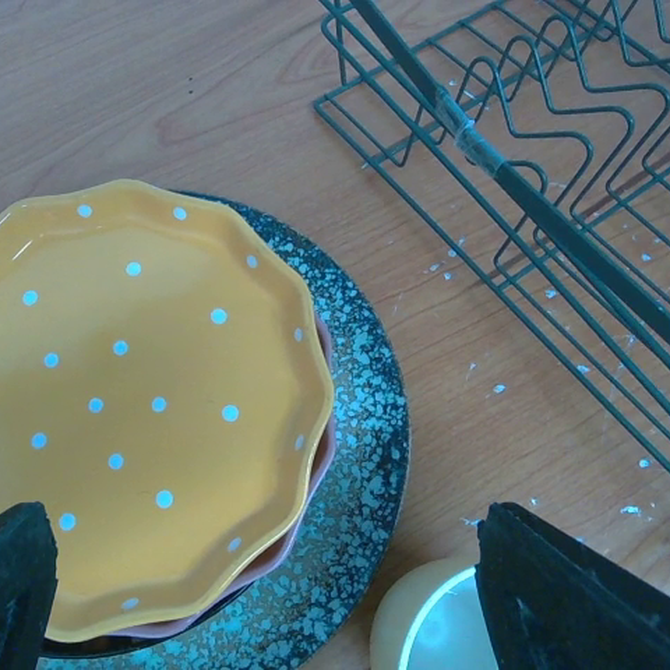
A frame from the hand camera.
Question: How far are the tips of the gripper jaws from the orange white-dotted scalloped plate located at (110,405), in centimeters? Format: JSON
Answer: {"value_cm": 16.3}

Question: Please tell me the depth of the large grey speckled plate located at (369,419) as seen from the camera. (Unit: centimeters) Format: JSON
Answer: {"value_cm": 27.9}

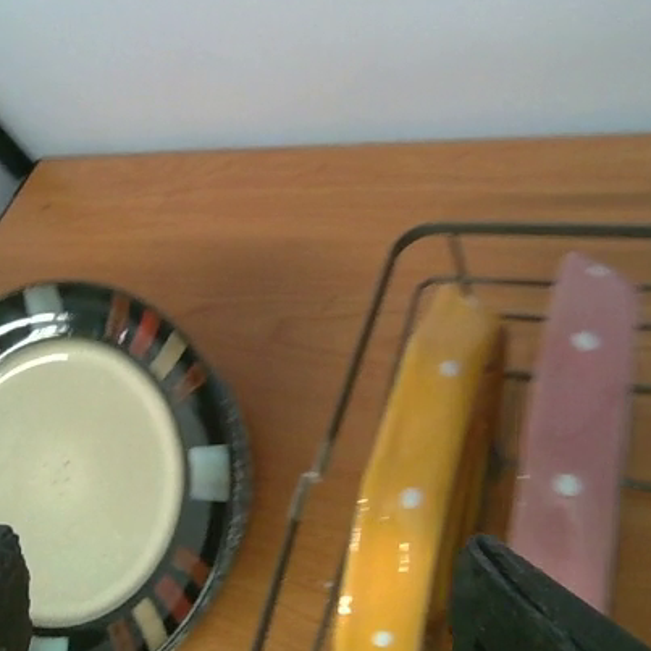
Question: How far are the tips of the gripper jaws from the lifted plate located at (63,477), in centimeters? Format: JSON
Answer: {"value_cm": 29.3}

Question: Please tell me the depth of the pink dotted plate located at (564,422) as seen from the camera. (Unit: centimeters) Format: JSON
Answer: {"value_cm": 18.7}

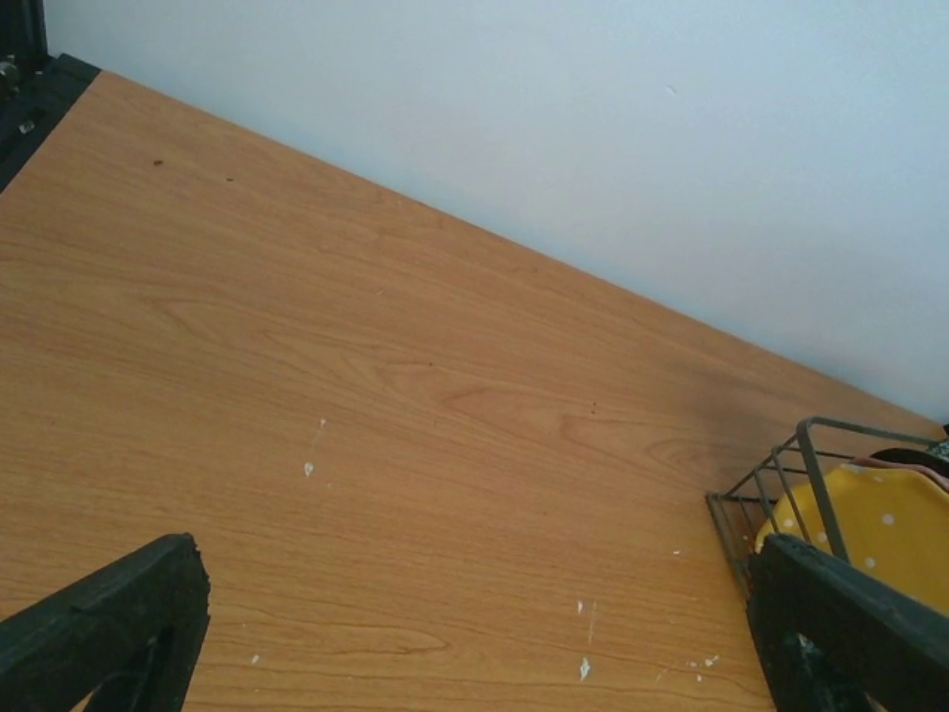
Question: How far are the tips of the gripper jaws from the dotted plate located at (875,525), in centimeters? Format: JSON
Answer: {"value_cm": 42.1}

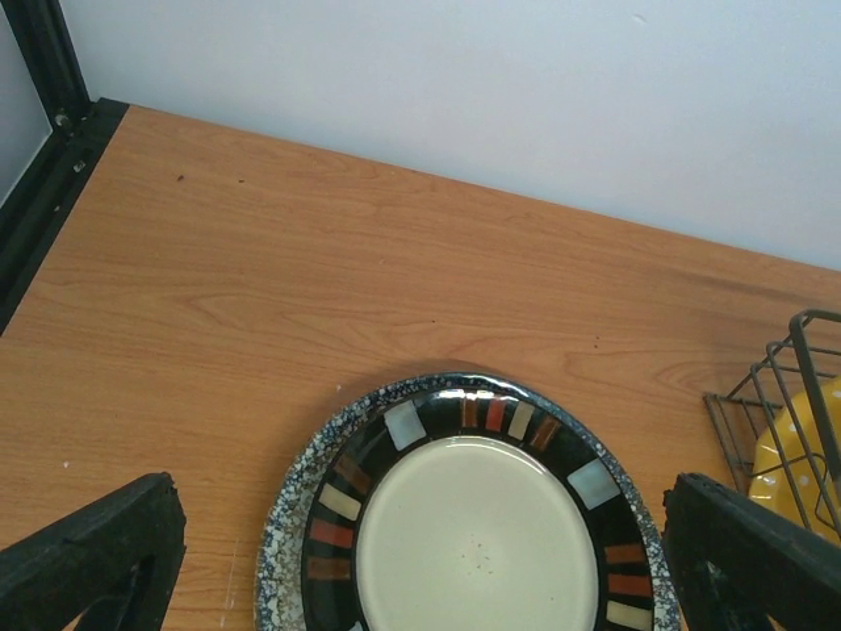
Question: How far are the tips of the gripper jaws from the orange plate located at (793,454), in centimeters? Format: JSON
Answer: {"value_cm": 43.1}

